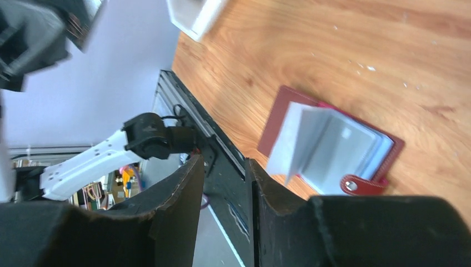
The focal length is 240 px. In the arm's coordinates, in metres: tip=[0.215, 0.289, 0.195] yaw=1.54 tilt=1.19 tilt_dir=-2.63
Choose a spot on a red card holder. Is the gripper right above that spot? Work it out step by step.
Red card holder: at (357, 186)
Where the gripper would land: (357, 152)
Offset right in the picture ≈ 0.010 m
Offset up in the picture ≈ -0.032 m
Picture right, in the arm's axes = (cos(yaw), sin(yaw)) = (cos(1.54), sin(1.54)) = (0.031, 1.000)
Picture up, in the arm's axes = (-sin(yaw), cos(yaw)) = (-1.000, 0.031)
Move = offset right · picture right + offset up · picture up = 0.010 · (0.031, 1.000) + (-0.032) · (-1.000, 0.031) = (0.032, 0.009) m
New position = tip + move = (0.215, 0.289) + (0.032, 0.009) = (0.247, 0.298) m
Length of the move = √(0.032² + 0.009²) = 0.033 m
Lined up (within 0.02 m)? 0.033 ≥ 0.02, so no
